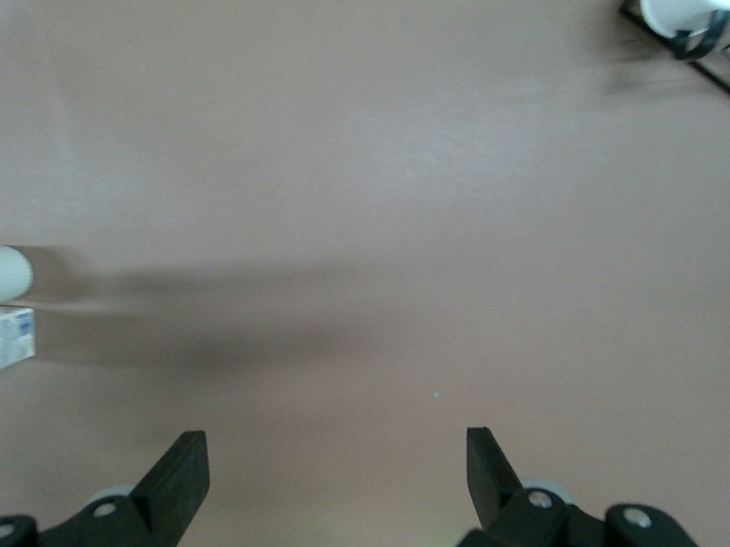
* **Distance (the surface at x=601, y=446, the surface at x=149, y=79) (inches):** 32
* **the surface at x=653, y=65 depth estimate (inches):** 22
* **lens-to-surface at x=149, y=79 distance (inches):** 22
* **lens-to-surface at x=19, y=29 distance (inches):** 22
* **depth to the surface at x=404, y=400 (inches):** 25
